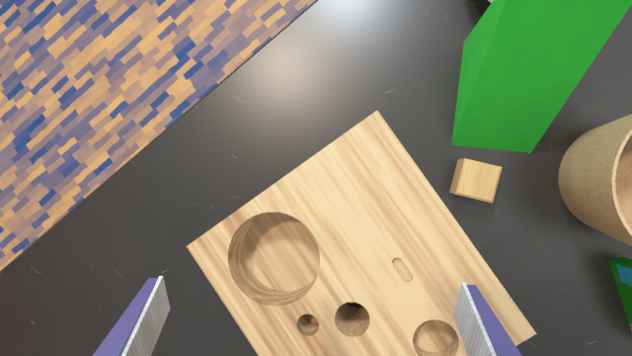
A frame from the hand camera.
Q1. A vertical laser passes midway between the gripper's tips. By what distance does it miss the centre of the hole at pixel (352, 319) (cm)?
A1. 4.8 centimetres

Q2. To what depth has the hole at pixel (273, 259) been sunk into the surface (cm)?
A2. 2.8 centimetres

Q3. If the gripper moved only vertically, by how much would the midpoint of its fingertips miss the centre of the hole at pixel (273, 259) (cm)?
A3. 4.2 centimetres

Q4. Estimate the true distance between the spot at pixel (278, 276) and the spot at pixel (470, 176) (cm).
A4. 13.0 centimetres

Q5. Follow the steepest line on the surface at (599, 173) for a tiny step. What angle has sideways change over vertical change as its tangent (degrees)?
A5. 5 deg

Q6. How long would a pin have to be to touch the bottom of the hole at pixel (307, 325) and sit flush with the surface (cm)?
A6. 1.9 centimetres

